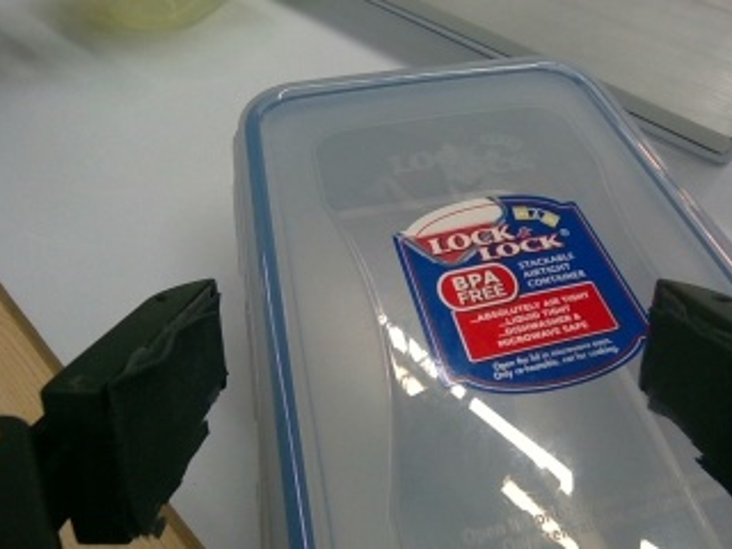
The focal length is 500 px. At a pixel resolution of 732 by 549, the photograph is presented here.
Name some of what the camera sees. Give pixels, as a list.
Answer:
- clear plastic food box (454, 309)

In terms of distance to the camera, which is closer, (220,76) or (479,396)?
(479,396)

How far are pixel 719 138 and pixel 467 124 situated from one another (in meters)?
0.166

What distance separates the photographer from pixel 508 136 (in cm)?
15.0

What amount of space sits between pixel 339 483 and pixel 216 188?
0.567ft

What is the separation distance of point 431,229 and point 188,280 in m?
0.120

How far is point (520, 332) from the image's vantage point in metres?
0.113

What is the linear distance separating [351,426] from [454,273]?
0.044 metres

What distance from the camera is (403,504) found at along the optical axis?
9.7 centimetres

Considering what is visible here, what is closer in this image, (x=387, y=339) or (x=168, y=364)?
(x=168, y=364)

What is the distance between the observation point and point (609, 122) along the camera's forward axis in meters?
0.156

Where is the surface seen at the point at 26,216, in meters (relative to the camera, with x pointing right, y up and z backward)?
(-0.151, 0.026, -0.226)

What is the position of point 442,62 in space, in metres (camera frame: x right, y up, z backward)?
(0.046, 0.126, -0.294)

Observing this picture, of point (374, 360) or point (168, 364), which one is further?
point (374, 360)

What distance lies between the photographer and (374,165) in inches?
5.68

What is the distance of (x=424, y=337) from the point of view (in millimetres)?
113

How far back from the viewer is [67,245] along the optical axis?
217 mm

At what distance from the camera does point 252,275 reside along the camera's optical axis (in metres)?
0.130
